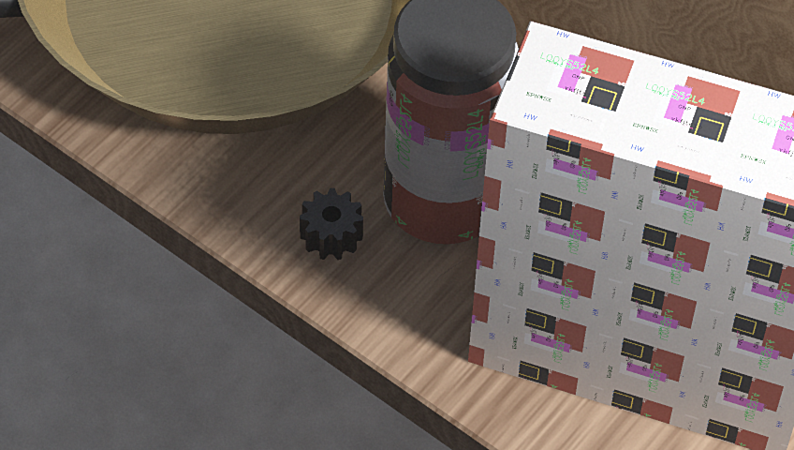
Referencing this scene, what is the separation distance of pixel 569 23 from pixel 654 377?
194mm

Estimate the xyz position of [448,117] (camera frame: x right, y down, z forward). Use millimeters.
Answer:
(26, -53, 1247)

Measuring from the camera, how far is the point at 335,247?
133.3cm

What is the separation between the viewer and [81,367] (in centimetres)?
236.7

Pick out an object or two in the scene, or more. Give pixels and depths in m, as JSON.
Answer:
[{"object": "jar", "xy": [443, 112], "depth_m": 1.245}]

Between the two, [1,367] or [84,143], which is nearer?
[84,143]

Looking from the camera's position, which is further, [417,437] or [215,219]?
[417,437]

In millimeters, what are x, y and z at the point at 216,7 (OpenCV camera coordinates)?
(-102, -123, 1430)

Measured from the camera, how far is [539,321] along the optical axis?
125.2 cm

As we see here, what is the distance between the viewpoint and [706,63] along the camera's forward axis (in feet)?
4.129

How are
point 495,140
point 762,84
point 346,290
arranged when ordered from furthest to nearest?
1. point 346,290
2. point 762,84
3. point 495,140

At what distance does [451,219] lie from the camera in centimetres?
132.2

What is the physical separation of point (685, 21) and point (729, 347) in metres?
0.164

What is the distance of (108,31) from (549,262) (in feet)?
1.118

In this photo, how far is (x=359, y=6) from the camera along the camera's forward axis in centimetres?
143.3

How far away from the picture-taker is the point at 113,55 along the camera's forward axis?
1.409 metres

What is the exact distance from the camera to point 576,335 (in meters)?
1.251

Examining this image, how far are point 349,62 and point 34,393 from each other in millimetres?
1021
